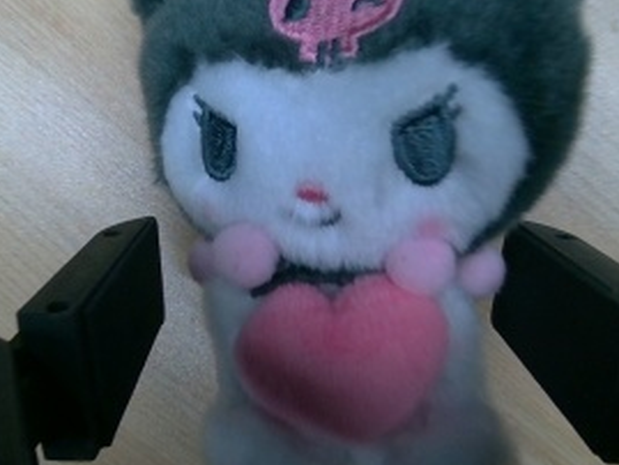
Estimate the distance that separates the surface at column 217, row 67 and the single plush at column 334, row 199.
I'd say 2.6 cm.

Estimate the distance that separates the surface at column 558, row 226 and the surface at column 249, row 132.
I'd say 8.3 cm.

Estimate the distance that separates the surface at column 70, row 88 and the surface at column 413, row 118.
I'd say 8.7 cm.

Estimate the distance that separates the surface at column 507, row 116 and the surface at column 139, row 371.
I'd say 7.0 cm.

